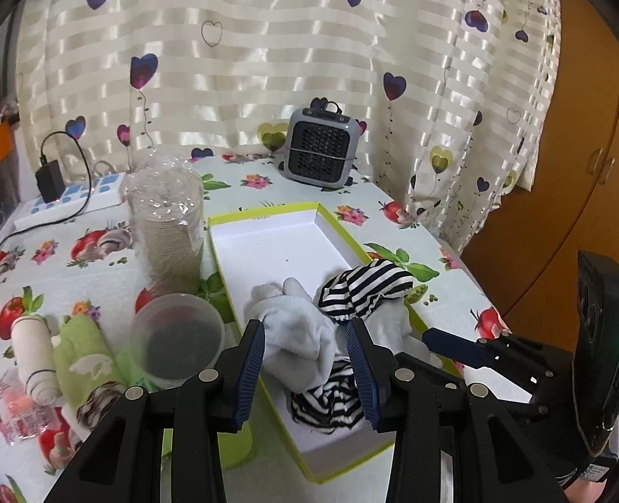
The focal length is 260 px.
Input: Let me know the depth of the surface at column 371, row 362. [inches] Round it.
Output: It's 3 inches away.
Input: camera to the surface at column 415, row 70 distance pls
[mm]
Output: Maybe 401 millimeters.
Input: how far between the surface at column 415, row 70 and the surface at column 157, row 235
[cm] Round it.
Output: I'd say 55 centimeters.
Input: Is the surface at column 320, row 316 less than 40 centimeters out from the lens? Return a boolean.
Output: true
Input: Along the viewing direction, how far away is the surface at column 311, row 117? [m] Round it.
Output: Approximately 0.38 meters.
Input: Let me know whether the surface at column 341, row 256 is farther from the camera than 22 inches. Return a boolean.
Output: false
